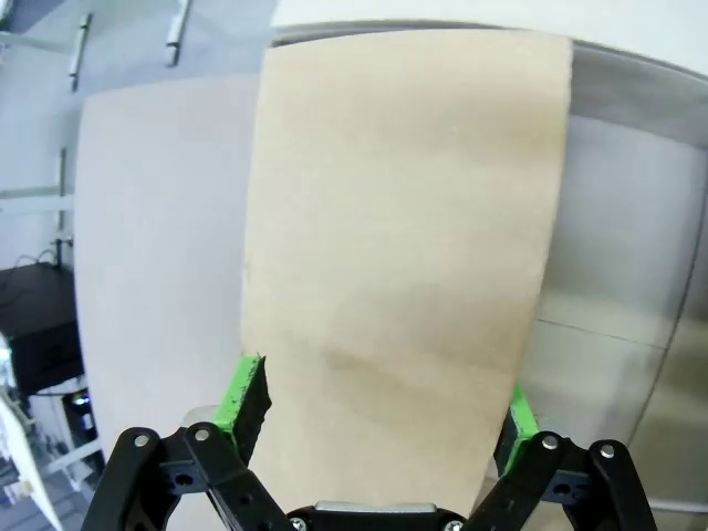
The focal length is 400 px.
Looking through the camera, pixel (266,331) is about 0.171 meters away.
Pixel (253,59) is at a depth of 1.270 meters.
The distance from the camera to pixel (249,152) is 0.289 meters.
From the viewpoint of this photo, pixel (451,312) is 0.121 meters away.
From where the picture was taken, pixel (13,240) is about 2.271 meters away.
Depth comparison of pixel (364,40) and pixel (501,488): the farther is pixel (364,40).
